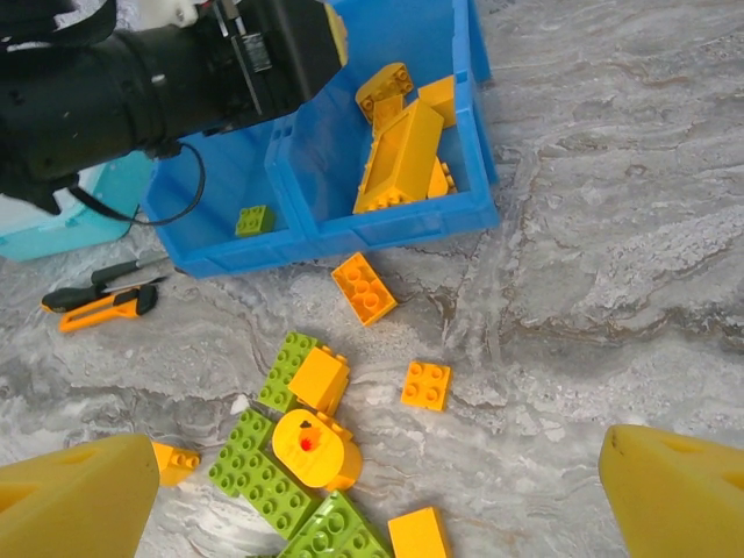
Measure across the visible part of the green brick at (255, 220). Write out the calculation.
Real size: about 3.9 cm
Endpoints: (237, 220), (274, 220)
Size in the image = 274 - 237 = 37 px
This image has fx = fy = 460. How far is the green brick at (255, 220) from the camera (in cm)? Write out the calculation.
Distance = focal length * real size / size in the image = 460 * 3.9 / 37 = 48.5 cm
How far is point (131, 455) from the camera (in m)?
0.086
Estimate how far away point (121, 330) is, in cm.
51.6
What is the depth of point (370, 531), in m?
0.289
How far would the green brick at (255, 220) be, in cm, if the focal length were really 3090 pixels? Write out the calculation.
Distance = focal length * real size / size in the image = 3090 * 3.9 / 37 = 325.7 cm
